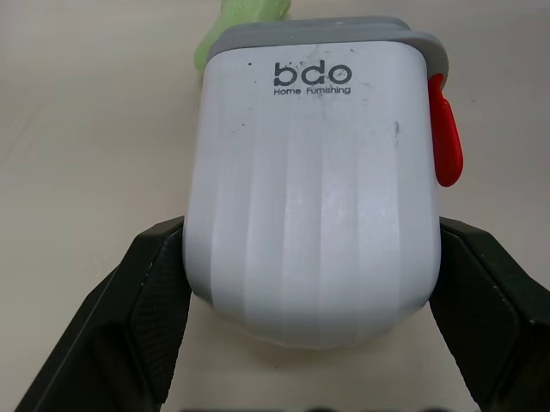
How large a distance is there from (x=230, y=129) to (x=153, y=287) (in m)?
0.040

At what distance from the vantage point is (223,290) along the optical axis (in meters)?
0.071

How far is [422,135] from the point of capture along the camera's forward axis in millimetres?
80

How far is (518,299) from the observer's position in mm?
58

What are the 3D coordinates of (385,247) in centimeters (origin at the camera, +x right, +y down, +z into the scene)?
(2.2, 0.8, 6.8)

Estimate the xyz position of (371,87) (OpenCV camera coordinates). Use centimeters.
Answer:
(2.3, -2.8, 8.0)

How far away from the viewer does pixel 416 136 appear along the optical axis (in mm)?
79

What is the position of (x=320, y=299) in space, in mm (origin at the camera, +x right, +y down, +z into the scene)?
(9, 18, 66)

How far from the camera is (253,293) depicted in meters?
0.069

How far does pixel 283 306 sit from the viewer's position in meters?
0.067

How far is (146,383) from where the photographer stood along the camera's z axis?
64mm

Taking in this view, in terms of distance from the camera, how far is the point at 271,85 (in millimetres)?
83

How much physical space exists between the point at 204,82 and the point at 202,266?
0.170ft

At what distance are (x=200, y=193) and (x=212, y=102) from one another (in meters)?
0.025

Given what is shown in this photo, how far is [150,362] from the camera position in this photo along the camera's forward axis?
64 millimetres

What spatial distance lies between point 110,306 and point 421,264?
6.1 centimetres

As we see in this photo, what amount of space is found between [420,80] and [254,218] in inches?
2.16

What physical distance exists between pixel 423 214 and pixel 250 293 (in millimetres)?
41
